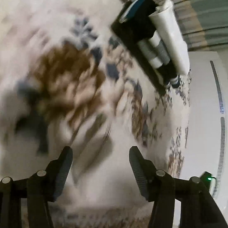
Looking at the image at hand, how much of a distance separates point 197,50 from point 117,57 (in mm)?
1618

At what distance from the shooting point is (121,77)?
29.5 cm

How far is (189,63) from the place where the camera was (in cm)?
35.0

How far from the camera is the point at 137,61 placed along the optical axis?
1.180ft

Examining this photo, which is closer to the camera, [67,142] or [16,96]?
[16,96]

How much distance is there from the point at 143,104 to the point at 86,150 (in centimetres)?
22.7

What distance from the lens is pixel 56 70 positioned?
6.73 inches

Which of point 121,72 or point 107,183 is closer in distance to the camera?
point 107,183

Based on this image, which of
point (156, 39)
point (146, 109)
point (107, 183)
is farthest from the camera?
point (146, 109)

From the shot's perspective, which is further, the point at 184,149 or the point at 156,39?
the point at 184,149

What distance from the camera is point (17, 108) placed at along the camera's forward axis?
0.414 feet

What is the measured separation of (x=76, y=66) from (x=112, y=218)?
35.8 centimetres

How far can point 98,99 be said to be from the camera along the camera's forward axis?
0.774 feet

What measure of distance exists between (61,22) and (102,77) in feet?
0.455

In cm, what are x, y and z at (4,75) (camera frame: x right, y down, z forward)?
(-13.6, -5.0, 11.0)

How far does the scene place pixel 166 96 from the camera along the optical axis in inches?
20.26

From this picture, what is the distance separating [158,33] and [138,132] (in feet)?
0.895

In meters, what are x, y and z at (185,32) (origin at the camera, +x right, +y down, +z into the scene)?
(0.915, -0.990, 1.140)

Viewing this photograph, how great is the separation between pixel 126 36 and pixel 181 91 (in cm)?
58.0

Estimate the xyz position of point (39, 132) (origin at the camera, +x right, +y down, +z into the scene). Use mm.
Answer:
(-100, 25, 148)

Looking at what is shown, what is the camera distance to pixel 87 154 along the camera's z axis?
206mm

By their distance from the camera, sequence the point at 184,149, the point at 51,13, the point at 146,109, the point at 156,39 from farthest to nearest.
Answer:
the point at 184,149
the point at 146,109
the point at 156,39
the point at 51,13

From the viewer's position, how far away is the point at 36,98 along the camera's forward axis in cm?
14.8
